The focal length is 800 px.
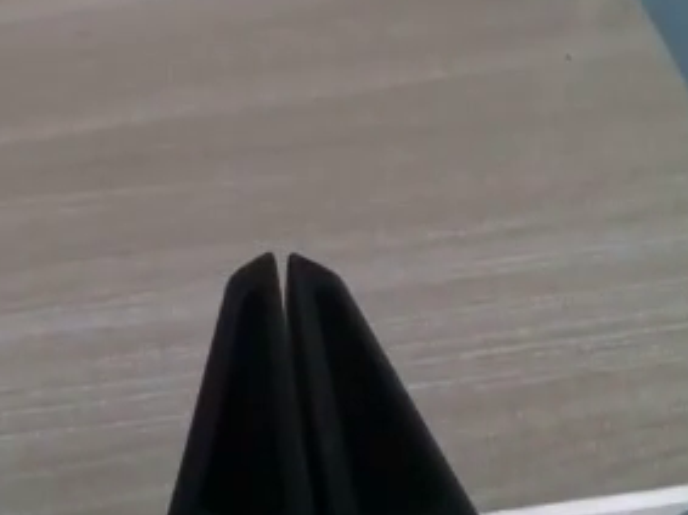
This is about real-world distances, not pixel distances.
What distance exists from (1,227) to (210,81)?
0.475 feet

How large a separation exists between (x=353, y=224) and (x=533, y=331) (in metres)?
0.099

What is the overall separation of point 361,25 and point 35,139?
0.200 m

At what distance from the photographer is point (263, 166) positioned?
1.384 feet

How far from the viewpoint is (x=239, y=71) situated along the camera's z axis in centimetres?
45.9

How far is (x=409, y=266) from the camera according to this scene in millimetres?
395

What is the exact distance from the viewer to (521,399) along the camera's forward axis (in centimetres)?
36.3

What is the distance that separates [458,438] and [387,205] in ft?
0.412

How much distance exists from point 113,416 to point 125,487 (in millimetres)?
33

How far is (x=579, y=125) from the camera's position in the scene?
1.480 ft

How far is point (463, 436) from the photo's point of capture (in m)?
0.351

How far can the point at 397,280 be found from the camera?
390 millimetres

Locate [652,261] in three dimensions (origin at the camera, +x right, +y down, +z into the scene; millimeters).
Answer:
(145, 3, 409)

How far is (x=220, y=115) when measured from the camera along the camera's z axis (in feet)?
1.445

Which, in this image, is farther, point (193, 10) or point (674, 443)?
point (193, 10)

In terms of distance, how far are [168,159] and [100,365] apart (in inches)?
4.92

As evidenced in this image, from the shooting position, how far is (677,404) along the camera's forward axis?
36.9 cm

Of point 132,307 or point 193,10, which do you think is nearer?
point 132,307

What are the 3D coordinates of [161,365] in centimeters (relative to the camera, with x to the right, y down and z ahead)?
(-8.4, 4.9, 35.5)

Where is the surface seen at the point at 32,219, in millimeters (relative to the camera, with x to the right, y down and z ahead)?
(-160, -20, 394)
